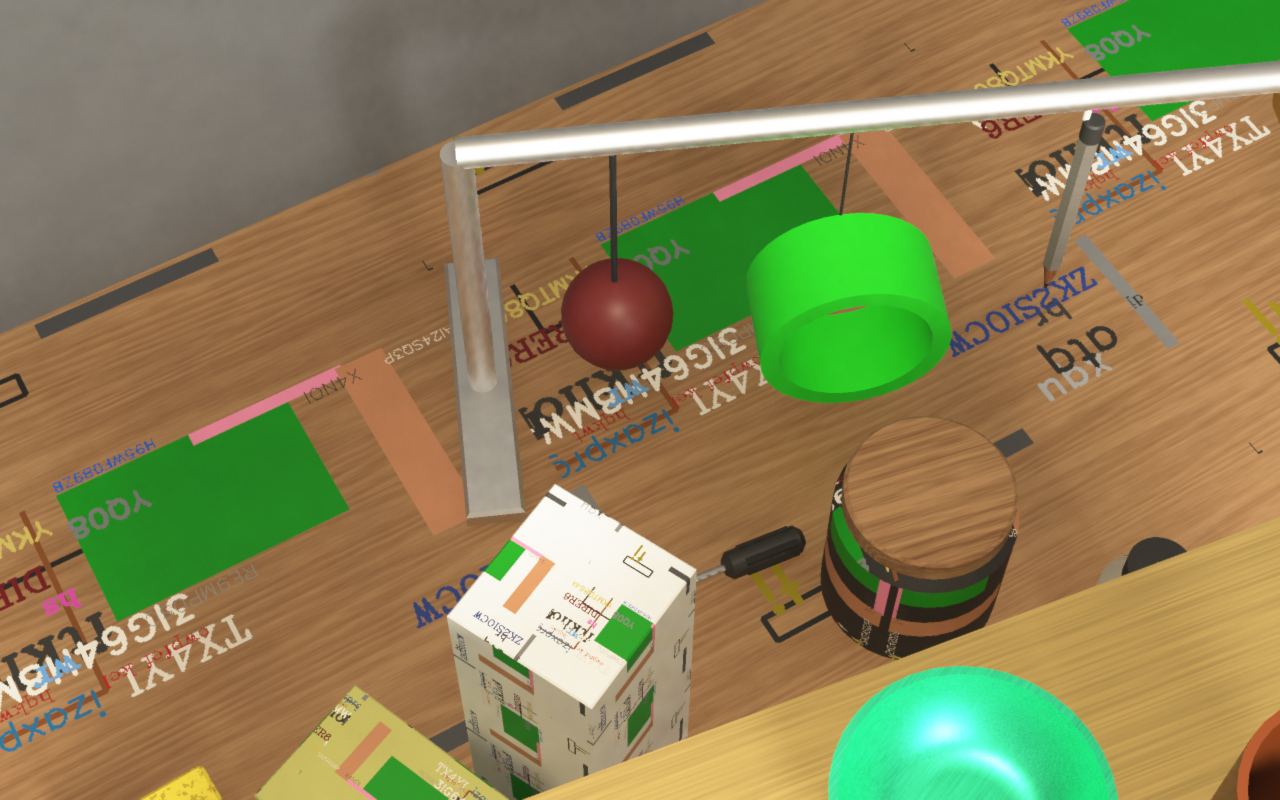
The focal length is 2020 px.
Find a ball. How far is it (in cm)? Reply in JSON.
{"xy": [617, 314], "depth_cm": 99.0}
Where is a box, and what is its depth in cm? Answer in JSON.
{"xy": [572, 649], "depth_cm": 78.2}
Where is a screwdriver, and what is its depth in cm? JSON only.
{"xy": [759, 553], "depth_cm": 99.9}
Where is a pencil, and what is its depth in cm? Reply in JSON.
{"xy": [1072, 194], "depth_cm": 97.0}
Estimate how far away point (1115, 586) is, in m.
0.727
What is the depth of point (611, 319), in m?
0.990
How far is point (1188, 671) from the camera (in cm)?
70.9
